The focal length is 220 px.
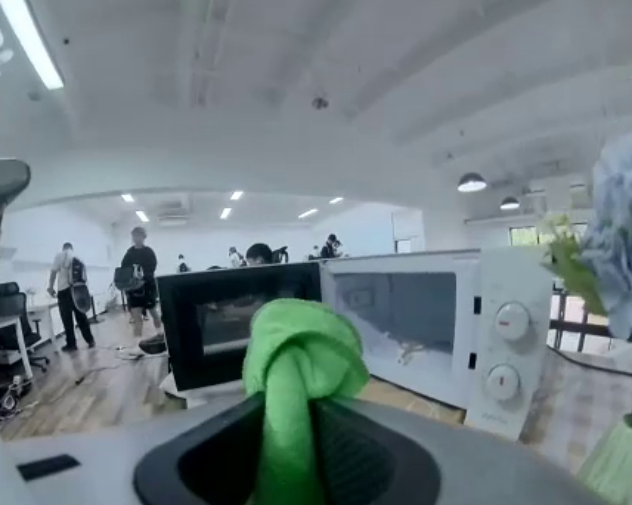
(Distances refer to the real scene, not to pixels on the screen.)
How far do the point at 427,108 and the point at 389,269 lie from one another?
13.646 feet

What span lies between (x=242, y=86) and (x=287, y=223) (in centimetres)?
346.7

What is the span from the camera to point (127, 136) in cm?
225.5

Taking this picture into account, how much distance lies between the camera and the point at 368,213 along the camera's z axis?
19.913 ft

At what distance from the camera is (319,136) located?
368.3 centimetres

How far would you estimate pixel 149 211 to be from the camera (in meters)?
4.266

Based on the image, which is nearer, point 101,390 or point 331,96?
point 101,390

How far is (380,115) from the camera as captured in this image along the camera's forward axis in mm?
3633

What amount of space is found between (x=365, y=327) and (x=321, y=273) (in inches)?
8.43

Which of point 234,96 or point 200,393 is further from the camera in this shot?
point 234,96

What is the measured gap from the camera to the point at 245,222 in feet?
17.518

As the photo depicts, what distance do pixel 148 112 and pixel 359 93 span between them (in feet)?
10.119

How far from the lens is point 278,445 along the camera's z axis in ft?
0.235

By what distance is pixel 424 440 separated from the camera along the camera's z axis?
5.3 cm

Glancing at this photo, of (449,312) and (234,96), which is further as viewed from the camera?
(234,96)

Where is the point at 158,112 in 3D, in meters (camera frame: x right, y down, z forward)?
(-2.109, -2.053, 2.438)

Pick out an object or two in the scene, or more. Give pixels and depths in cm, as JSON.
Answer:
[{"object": "cloth", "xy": [294, 355], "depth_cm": 9.6}, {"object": "microwave", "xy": [405, 310], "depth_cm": 61.2}]

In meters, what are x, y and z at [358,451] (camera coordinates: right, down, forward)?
(0.017, 0.068, 0.059)
